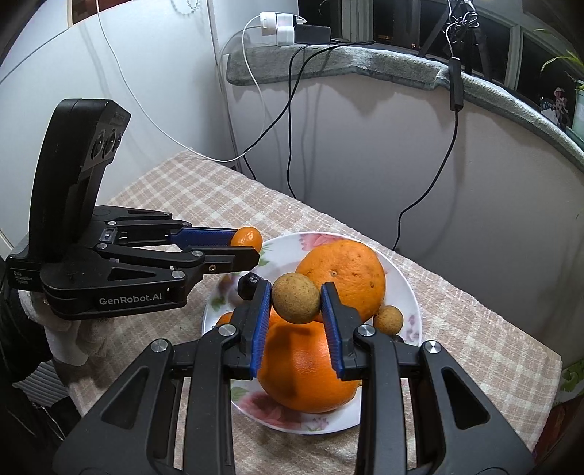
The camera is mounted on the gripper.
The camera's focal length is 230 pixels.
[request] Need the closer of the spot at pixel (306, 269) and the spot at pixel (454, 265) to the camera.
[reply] spot at pixel (306, 269)
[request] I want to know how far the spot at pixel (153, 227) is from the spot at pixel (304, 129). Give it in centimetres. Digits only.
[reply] 33.6
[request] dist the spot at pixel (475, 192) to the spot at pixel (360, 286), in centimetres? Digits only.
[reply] 25.6
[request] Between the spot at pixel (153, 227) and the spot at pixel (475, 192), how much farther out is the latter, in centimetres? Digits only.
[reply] 9.4
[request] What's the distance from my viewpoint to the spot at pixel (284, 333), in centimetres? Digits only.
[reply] 12.8
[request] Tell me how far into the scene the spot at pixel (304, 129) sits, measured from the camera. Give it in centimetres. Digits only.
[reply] 39.5
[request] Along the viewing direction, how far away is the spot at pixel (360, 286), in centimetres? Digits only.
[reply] 14.7
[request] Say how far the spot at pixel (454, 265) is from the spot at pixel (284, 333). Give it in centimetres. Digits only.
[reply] 37.4
